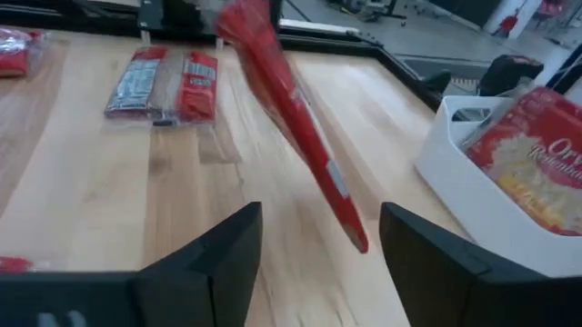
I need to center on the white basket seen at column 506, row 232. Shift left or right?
Right

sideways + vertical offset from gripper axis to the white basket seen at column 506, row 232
0.16 m right and 0.08 m down

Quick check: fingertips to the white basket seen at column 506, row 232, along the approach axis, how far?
0.11 m

